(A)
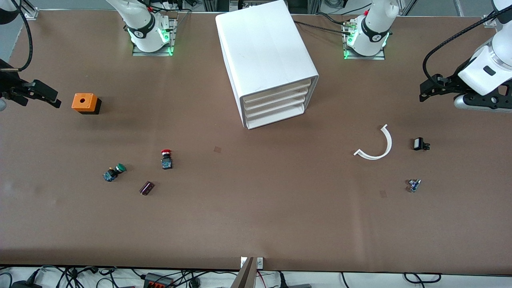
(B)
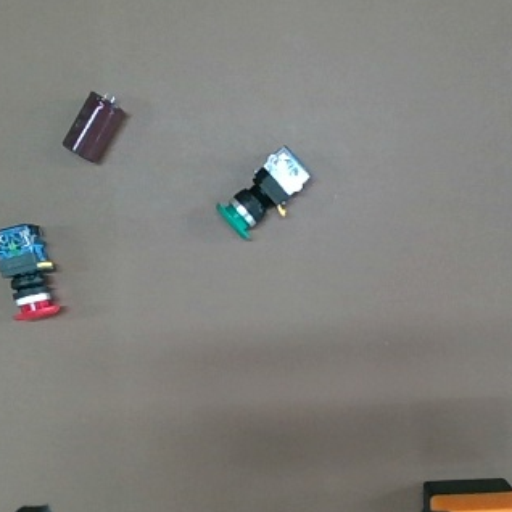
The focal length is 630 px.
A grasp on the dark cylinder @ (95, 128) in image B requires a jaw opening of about 3.5cm.
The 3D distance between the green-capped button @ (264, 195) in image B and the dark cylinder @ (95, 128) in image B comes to 14.9cm.
